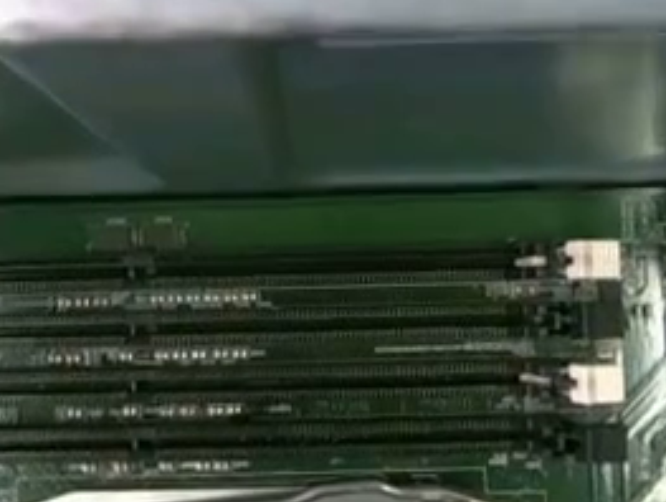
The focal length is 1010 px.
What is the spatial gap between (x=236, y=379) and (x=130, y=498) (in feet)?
0.095

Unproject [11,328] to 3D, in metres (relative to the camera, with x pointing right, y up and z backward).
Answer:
(-0.059, -0.014, -0.181)

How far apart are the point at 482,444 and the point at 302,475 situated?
33mm

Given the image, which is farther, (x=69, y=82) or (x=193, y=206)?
(x=193, y=206)

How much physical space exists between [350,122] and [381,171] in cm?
4.8

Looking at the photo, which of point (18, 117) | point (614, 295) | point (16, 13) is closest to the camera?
point (16, 13)

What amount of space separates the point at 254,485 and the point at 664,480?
75 millimetres

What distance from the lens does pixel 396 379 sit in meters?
0.182

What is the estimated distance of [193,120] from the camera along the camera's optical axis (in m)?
0.116

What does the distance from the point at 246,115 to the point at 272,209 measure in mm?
72

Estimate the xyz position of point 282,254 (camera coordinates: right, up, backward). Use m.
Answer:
(-0.009, -0.001, -0.183)

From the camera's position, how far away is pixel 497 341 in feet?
0.597

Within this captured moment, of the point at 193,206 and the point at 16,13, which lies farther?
the point at 193,206

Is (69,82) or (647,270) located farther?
(647,270)

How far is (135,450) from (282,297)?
3.8cm

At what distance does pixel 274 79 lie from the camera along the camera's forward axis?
0.093 metres

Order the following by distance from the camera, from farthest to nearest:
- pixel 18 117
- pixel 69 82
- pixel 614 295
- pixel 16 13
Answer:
pixel 614 295 → pixel 18 117 → pixel 69 82 → pixel 16 13

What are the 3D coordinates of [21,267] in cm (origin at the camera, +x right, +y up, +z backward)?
(-5.7, -0.3, -18.1)

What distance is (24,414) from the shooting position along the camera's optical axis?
0.593 feet

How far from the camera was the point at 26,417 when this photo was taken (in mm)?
181

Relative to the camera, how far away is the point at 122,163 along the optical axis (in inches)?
6.68

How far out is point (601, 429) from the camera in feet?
0.555

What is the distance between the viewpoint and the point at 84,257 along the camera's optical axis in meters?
0.182
